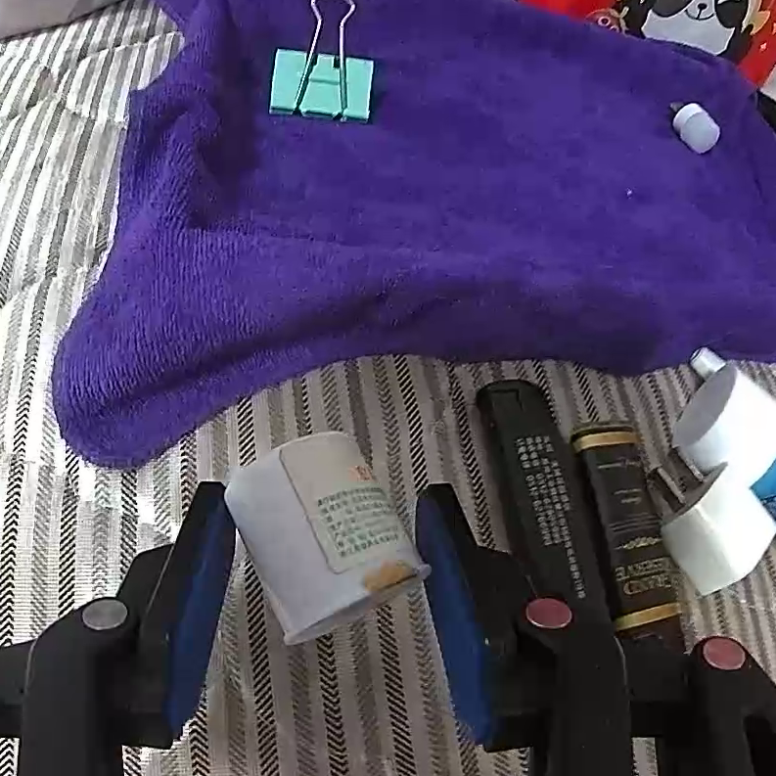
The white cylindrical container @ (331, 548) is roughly 0.027 m across.
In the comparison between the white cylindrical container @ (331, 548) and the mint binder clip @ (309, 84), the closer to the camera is the white cylindrical container.
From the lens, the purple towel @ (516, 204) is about 0.227 m away.
